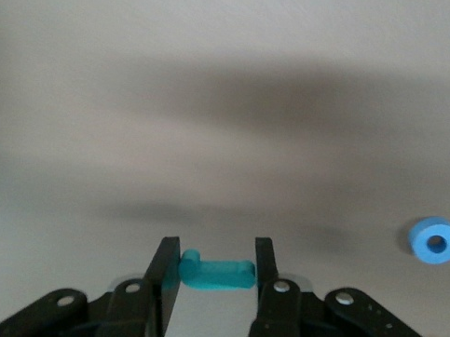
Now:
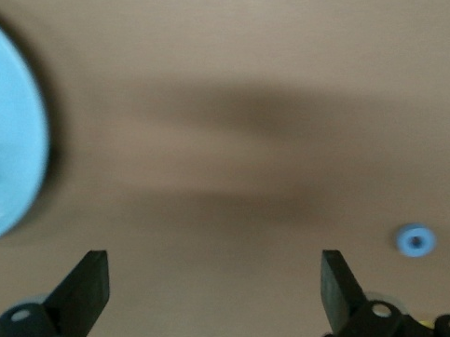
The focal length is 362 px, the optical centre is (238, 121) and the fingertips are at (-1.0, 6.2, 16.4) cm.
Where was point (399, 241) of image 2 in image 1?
[414, 241]
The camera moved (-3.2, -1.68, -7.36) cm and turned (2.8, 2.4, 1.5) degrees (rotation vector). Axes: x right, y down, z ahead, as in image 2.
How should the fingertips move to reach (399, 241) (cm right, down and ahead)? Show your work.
Same point in image 1: (414, 241)
Lens distortion: small
With the camera's turn undone = (414, 241) rotated by (-2.8, -2.4, -1.5) degrees = (402, 254)
Parallax in y = 254 - 241 = 13 px
Pixels from centre = 254 - 121 = 133 px
Depth = (focal length * move down - pixels from centre * move ahead) / parallax = (362 * (-1.68) - 133 * (-7.36)) / 13 = (-608.16 - (-978.88)) / 13 = 370.72 / 13 = 28.5 cm
Right of the camera: about 12.8 cm
Down from the camera: about 9.6 cm
From the fingertips = (right, down, depth) - fingertips = (12.8, 9.6, 28.5) - (-1.0, 6.2, 16.4) = (13.8, 3.4, 12.1) cm
Would the fingertips close on that exact spot? no
